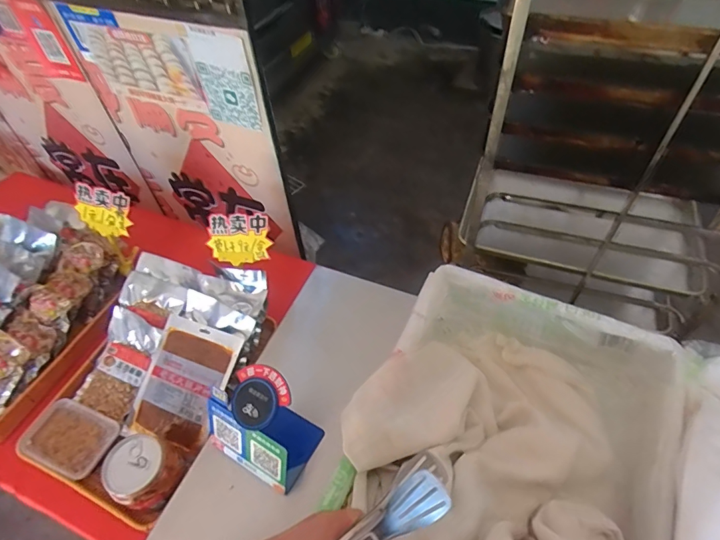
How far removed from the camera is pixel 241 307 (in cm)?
94.6

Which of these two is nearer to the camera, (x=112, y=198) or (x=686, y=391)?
(x=686, y=391)

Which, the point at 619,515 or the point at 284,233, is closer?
the point at 619,515

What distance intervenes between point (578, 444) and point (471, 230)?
647 millimetres

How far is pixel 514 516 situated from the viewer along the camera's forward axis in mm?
622

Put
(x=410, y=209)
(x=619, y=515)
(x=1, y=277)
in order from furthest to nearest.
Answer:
1. (x=410, y=209)
2. (x=1, y=277)
3. (x=619, y=515)

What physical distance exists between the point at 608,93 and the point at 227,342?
0.854m

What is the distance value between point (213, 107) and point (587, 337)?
895 mm

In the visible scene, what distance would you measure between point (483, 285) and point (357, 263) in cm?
129.3

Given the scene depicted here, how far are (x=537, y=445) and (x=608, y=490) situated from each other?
0.136 meters

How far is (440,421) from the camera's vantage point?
65.8 cm

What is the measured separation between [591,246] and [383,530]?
38.81 inches

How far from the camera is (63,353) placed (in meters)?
0.996

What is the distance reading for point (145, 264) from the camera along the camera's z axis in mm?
1007

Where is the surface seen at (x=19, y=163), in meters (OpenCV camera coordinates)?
(-1.355, -0.425, 1.764)

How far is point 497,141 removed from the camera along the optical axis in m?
0.911

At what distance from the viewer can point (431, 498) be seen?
418 millimetres

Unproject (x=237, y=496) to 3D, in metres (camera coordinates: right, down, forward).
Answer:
(-0.205, 0.378, 0.739)

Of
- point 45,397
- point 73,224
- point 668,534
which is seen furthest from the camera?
point 73,224

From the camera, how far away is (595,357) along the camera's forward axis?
0.801 metres

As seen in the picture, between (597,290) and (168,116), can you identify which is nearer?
(168,116)

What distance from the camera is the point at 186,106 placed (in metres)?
1.017

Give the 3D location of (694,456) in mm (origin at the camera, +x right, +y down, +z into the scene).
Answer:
(419, 234, 555)
